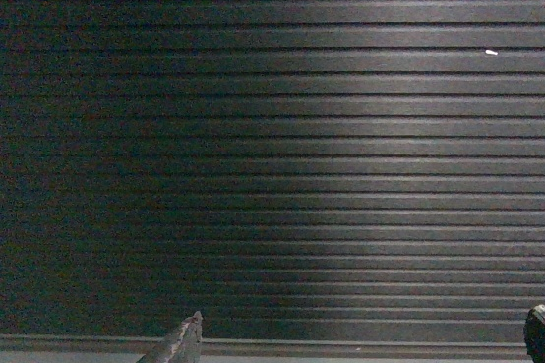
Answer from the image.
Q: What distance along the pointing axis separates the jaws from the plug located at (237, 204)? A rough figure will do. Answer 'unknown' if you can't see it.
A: unknown
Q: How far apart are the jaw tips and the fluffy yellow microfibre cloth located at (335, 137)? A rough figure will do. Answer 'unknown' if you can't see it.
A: unknown
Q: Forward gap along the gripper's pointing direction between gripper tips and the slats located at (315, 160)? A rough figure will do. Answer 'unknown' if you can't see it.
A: 36 cm
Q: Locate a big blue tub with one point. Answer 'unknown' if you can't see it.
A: unknown
